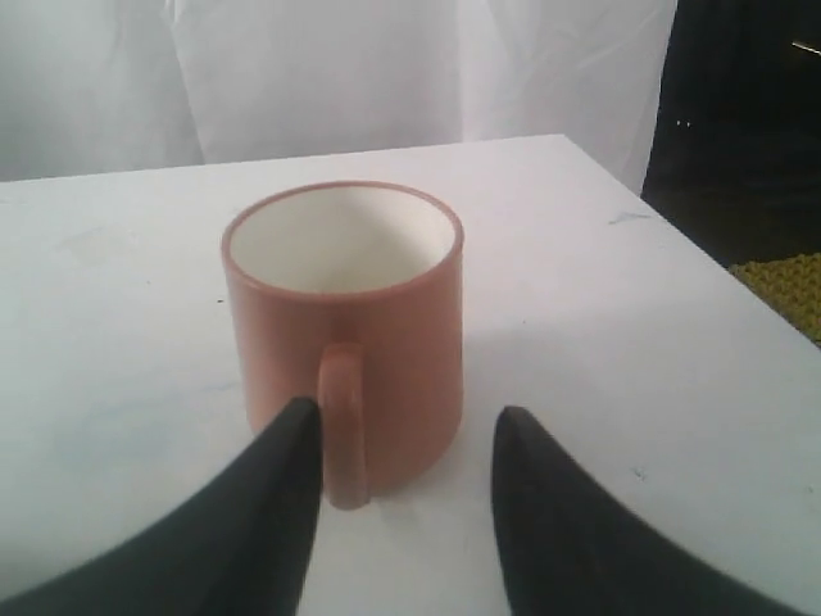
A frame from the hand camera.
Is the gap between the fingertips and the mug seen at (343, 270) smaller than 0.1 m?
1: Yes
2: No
2
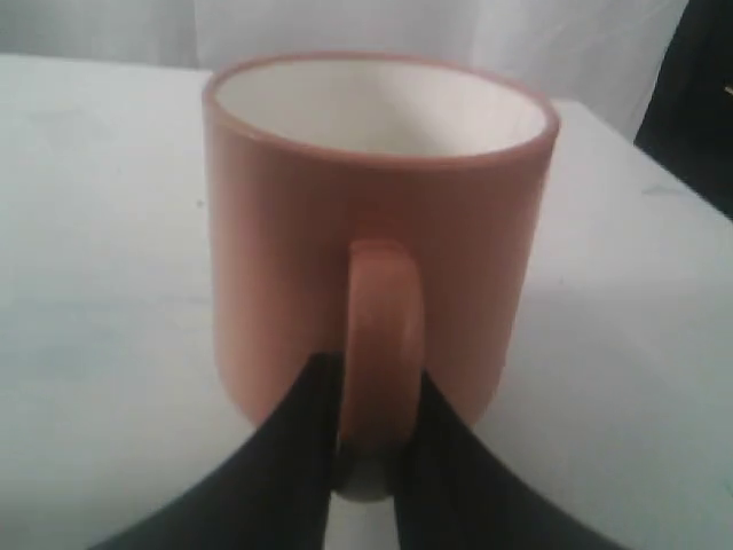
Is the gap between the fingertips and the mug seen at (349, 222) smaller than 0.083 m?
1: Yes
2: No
1
